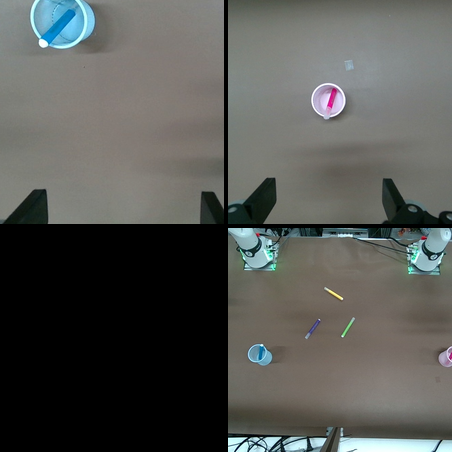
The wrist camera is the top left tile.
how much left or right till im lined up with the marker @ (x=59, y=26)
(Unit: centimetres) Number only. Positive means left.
+12.7
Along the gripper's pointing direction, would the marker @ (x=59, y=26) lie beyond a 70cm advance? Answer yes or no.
no
